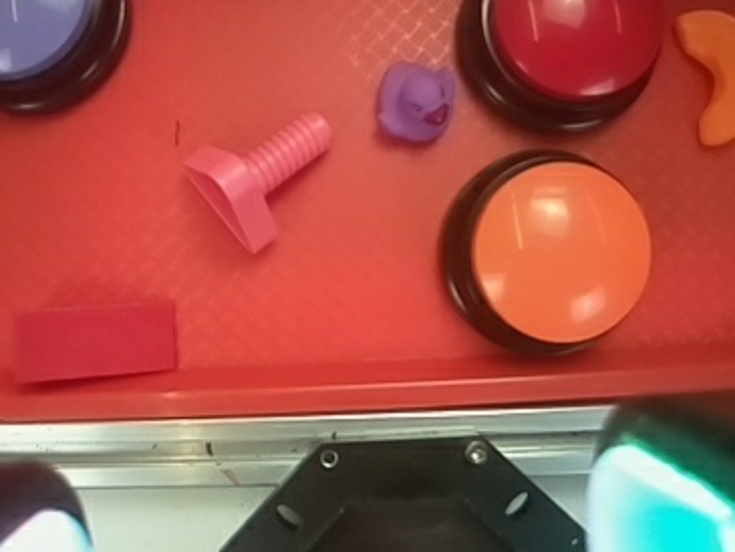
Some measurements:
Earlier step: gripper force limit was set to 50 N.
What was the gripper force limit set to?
The gripper force limit was set to 50 N.
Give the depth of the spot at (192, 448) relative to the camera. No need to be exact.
In this image, the depth of the spot at (192, 448) is roughly 295 millimetres.
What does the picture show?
A red tray holds large round push buttons, a pink toy bolt, a small purple rubber duck, a red block and an orange curved piece, with parts of a robot gripper at the bottom edge.
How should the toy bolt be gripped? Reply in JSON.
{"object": "toy bolt", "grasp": "close the fingers across the threaded shaft", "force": "moderate", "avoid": "bumping the nearby objects"}
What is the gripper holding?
Nothing
